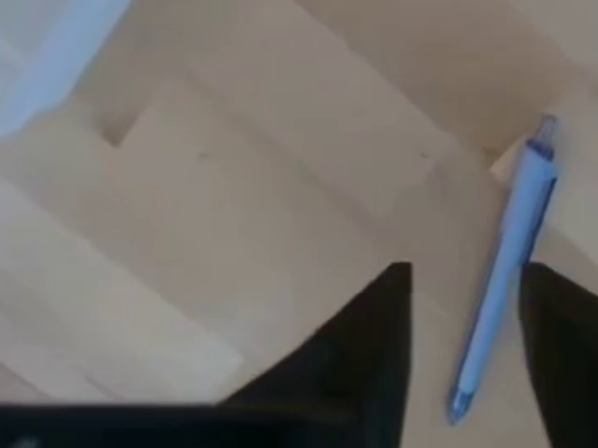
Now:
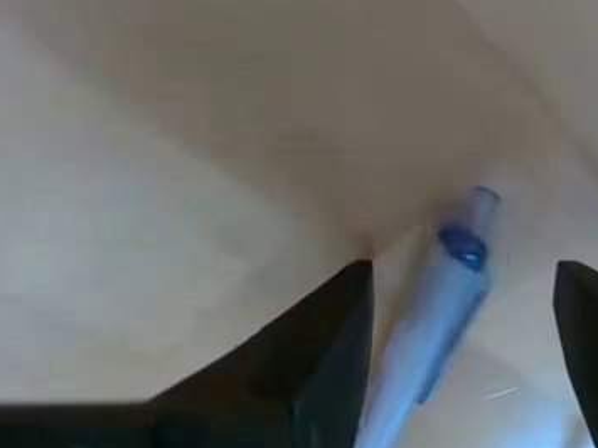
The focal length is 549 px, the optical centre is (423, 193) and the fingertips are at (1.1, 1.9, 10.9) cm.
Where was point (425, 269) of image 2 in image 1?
[519, 169]
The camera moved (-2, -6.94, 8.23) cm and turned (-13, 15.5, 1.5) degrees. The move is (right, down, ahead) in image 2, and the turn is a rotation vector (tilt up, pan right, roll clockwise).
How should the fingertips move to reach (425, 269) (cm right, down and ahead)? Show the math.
Same point in image 1: (519, 169)
Lens distortion: small
Without the rotation = (519, 169) rotated by (13, -15.5, -1.5) degrees = (367, 40)
Parallax in y = 40 - 269 = -229 px
Pixels from centre = 40 - 193 = -153 px
Depth = (focal length * move down - pixels from centre * move ahead) / parallax = (549 * (-6.94) - (-153) * 8.23) / (-229) = (-3810.06 - (-1259.19)) / (-229) = -2550.87 / (-229) = 11.1 cm
Right of the camera = (x - centre x) * depth / focal length = (425 - 423) * 11.1 / 549 = 0.0 cm
Down from the camera = (y - centre y) * depth / focal length = (269 - 193) * 11.1 / 549 = 1.5 cm
From the fingertips = (right, down, depth) - fingertips = (0.0, 1.5, 11.1) - (1.1, 1.9, 10.9) = (-1.1, -0.4, 0.2) cm
Would the fingertips close on that exact spot? yes
